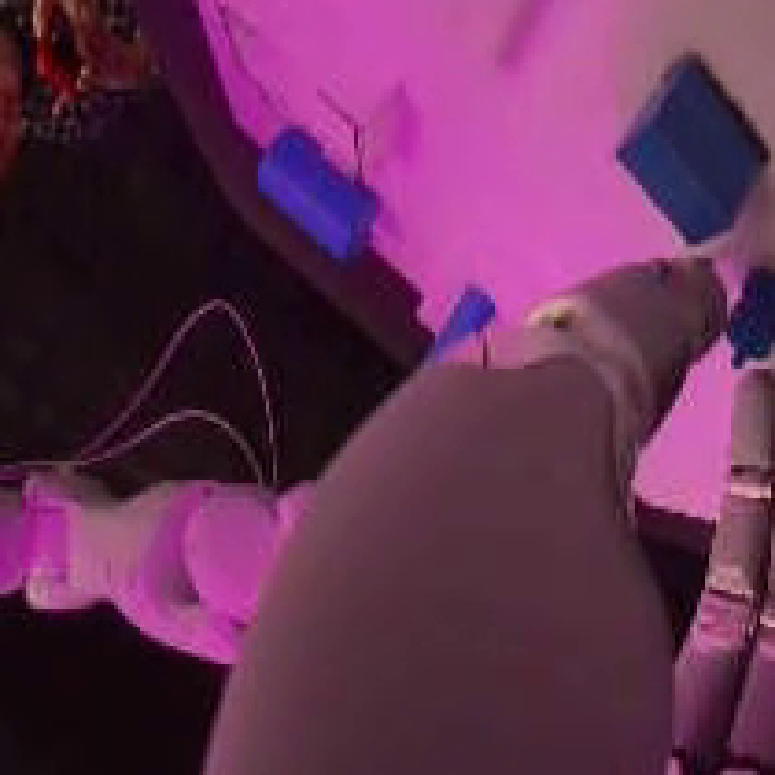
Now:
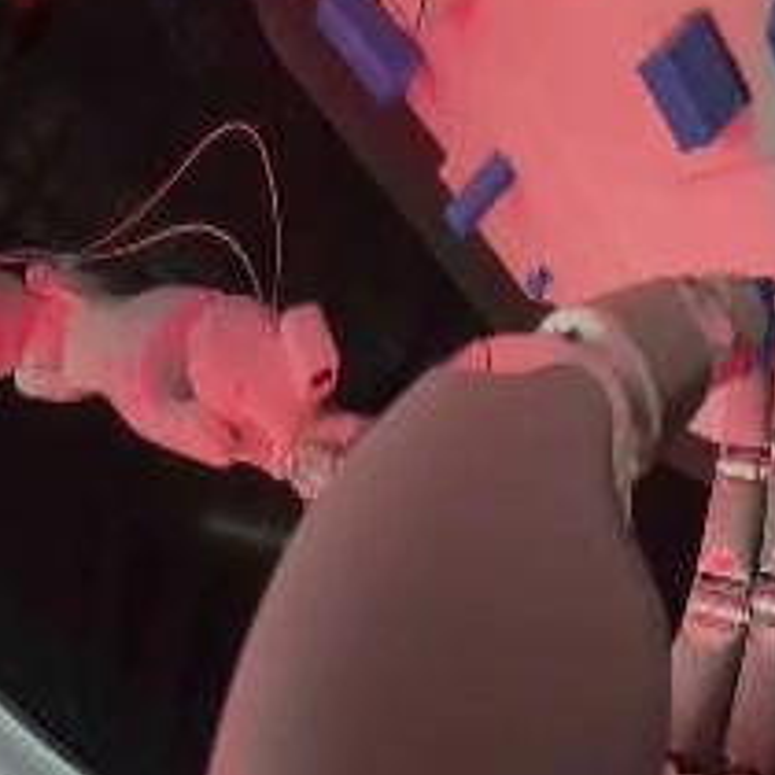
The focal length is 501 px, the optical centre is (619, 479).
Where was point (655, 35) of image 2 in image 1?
[631, 105]
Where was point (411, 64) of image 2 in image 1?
[366, 208]
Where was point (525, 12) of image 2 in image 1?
[472, 123]
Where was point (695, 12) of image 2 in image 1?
[679, 62]
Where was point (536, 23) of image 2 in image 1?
[487, 132]
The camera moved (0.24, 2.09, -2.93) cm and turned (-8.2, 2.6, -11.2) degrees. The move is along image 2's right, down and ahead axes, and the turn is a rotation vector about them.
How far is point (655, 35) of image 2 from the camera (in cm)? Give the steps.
In image 1: (631, 105)
Lens distortion: too large to triangulate
Estimated depth: about 11.8 cm
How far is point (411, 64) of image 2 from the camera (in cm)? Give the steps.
In image 1: (366, 208)
Lens distortion: too large to triangulate
Estimated depth: about 21.7 cm
